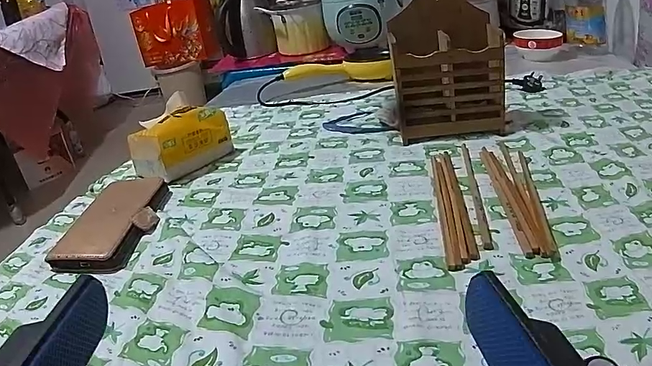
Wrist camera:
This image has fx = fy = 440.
1. What's the depth to the slatted brown wooden utensil holder? [centimetres]
Around 51.0 centimetres.
2. What's your best estimate of how long the yellow tissue pack is? [centimetres]
14.2 centimetres or so.
3. Nearer to camera: the tan case, or the yellow tissue pack?
Closer: the tan case
4. Judging by the image, how wide do you think the yellow tissue pack is? [centimetres]
Roughly 8.8 centimetres.
